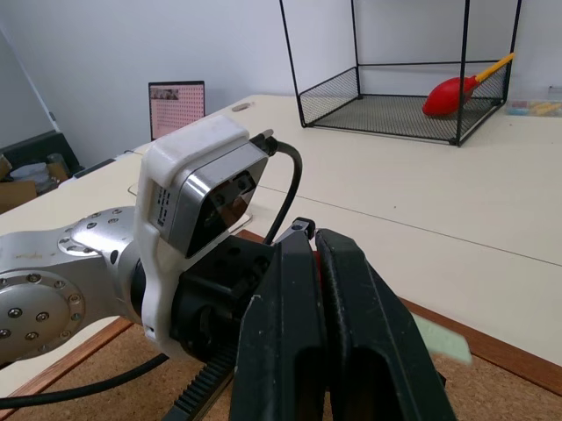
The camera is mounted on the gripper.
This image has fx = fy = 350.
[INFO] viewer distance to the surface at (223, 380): 14.3 centimetres.
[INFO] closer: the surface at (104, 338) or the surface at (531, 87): The surface at (104, 338).
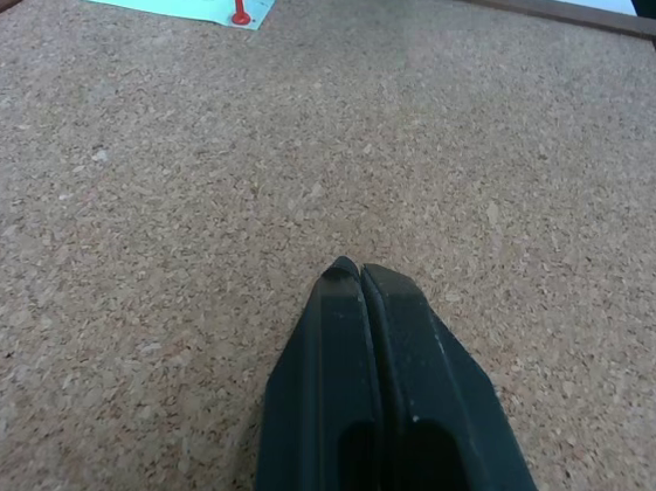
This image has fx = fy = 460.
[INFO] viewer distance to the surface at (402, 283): 8.9 centimetres.
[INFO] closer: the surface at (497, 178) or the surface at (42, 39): The surface at (497, 178).
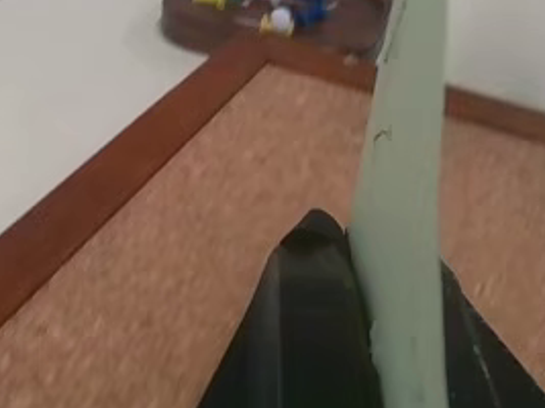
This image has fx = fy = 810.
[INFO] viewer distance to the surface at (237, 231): 20.2 centimetres.
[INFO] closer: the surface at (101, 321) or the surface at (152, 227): The surface at (101, 321).
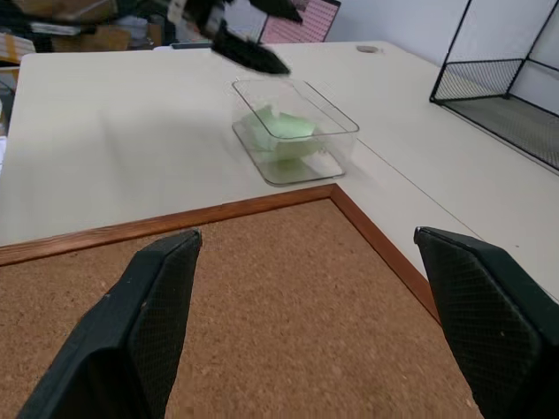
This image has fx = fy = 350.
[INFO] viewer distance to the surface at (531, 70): 59.9 centimetres.
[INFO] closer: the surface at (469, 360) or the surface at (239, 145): The surface at (469, 360).
